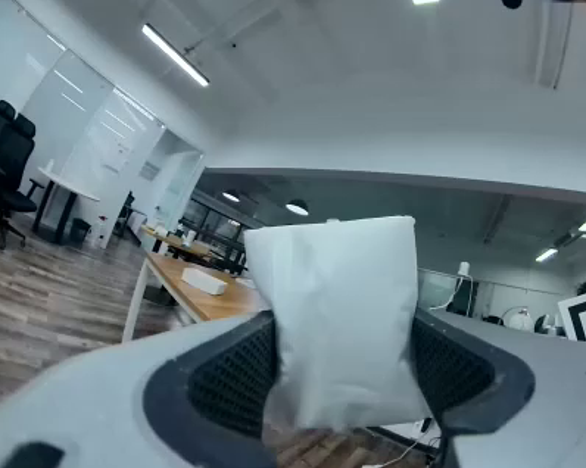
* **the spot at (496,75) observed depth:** 4.8 ft
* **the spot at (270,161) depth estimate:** 10.5 ft
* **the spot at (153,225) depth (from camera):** 8.4 ft
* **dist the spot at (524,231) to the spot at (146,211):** 33.5 ft
